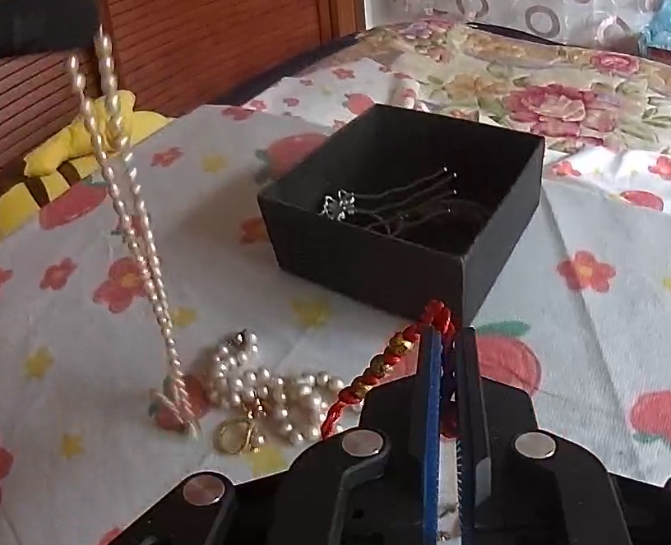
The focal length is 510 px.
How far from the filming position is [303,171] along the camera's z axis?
31.1 centimetres

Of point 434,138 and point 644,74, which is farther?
point 644,74

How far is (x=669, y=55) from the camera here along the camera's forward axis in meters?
1.394

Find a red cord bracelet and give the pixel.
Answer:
(391, 351)

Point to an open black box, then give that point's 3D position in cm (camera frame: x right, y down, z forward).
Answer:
[400, 215], at (3.9, -3.4, 29.7)

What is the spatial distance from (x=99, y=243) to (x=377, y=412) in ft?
1.150

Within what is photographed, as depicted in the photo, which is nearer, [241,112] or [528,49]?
[241,112]

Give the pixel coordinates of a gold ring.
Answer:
(236, 436)

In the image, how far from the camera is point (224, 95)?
1.149 m

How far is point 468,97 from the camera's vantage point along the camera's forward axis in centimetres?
109.4

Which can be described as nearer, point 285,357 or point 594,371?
point 594,371

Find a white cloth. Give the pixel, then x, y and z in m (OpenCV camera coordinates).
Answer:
[656, 322], at (0.173, 0.032, 0.237)

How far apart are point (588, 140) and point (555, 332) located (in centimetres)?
80.4

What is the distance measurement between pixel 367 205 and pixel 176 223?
0.498 feet

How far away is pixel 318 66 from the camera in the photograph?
3.817ft

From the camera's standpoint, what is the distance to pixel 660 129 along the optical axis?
2.916 feet

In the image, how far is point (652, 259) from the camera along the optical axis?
10.68 inches

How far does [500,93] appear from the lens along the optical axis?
3.585 feet

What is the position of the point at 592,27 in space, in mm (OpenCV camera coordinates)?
(1020, -1004, 1701)

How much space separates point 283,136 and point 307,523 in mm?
423

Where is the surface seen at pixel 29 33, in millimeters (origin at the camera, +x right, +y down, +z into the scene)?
(-93, -63, 115)
